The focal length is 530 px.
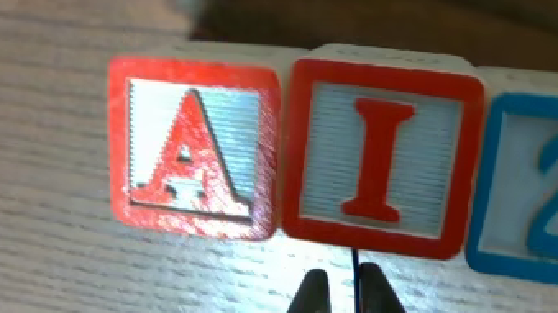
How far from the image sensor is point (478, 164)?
0.078m

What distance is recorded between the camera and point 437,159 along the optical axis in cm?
7.9

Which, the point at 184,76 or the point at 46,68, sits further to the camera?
the point at 46,68

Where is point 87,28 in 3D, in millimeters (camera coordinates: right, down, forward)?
(-42, -29, 121)

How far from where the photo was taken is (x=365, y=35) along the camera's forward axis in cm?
10.7

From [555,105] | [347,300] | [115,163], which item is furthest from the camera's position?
[347,300]

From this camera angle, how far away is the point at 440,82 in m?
0.075

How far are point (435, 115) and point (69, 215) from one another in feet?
0.316

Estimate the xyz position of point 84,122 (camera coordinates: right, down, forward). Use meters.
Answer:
(-0.045, -0.008, 0.127)

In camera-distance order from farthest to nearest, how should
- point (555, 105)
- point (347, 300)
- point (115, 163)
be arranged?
point (347, 300)
point (115, 163)
point (555, 105)

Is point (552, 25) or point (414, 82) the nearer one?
point (414, 82)

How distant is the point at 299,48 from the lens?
108 millimetres

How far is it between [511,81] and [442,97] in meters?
0.016

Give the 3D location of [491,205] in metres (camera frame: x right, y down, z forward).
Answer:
(0.033, 0.008, 0.080)

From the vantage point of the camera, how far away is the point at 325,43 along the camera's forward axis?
10.9 centimetres

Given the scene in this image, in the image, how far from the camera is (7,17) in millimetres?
125

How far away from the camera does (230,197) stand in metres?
0.090

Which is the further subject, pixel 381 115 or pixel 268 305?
pixel 268 305

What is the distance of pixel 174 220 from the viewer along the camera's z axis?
94mm

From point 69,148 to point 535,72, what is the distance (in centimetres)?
10.5

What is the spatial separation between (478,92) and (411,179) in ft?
0.054

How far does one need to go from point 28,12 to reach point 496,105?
0.339 feet
